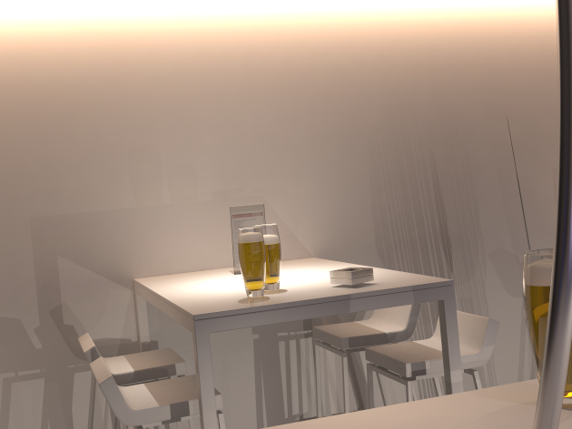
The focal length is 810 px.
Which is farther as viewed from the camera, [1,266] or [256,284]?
[1,266]

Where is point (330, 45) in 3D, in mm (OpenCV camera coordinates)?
(250, -944, 4493)

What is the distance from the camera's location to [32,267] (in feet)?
13.1

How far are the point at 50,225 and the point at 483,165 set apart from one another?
250 cm

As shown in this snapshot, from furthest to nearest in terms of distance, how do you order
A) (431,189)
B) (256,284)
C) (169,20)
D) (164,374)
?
(431,189) > (169,20) > (164,374) > (256,284)

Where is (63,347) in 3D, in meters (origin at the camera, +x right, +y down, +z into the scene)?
(-1.12, 0.67, 4.04)

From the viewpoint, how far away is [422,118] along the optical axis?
4.67m

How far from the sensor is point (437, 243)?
4705mm

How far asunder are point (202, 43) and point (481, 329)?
2.07 m

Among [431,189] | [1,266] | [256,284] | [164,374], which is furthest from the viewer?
[431,189]

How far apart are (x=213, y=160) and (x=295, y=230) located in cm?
60

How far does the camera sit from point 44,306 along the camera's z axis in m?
4.01

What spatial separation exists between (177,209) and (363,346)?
1197 mm

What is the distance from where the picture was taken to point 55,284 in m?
4.03

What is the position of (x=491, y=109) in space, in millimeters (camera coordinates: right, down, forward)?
(1220, -626, 4816)

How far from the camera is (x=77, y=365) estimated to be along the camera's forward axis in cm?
406

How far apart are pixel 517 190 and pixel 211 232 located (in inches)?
74.5

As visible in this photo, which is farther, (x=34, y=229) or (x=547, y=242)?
(x=547, y=242)

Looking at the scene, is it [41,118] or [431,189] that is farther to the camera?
[431,189]

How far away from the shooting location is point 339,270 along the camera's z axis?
3134 mm

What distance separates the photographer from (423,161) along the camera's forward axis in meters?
4.68

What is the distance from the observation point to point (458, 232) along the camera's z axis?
4.75 m

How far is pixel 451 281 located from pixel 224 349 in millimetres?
1651
